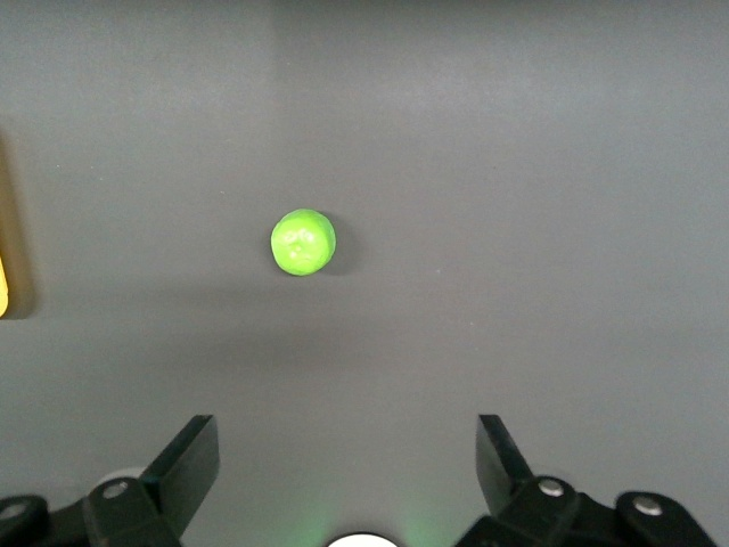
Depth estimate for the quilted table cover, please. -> not visible
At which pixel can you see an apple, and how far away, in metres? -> <302, 242>, 0.495m
